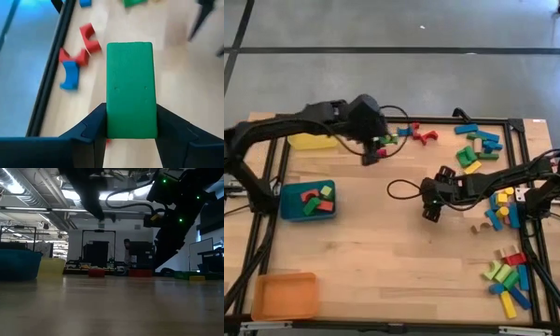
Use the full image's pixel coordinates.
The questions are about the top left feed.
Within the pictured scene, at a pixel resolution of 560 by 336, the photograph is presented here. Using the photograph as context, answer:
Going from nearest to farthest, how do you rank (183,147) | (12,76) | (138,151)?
(183,147) < (138,151) < (12,76)

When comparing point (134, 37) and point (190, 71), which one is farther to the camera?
point (134, 37)

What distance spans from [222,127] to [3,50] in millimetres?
1906

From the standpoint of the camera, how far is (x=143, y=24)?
0.345 m

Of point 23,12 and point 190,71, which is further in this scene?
point 23,12

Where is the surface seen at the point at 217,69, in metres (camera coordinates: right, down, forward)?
(0.205, -0.028, 0.290)

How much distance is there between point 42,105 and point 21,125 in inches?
48.34

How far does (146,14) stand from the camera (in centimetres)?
35.2

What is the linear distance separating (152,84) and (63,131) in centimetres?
27.0

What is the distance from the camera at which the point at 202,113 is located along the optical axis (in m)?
0.273

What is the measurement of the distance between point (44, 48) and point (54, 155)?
1.622m

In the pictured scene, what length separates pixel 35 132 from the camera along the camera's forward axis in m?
0.305

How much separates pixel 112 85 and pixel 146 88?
20mm

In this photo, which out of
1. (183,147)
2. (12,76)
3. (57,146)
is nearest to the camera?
(57,146)

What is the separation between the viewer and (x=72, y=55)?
0.355 metres

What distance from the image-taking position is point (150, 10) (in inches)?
13.90

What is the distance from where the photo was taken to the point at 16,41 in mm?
1567

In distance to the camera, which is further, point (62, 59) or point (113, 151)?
point (62, 59)

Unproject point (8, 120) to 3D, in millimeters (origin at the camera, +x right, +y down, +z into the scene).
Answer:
(-934, 325, 1342)

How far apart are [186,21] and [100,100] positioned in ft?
0.831

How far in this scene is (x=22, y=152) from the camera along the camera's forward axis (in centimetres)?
3.6

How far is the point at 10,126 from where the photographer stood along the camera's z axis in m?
1.324

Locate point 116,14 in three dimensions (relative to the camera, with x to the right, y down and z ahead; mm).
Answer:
(11, -168, 366)
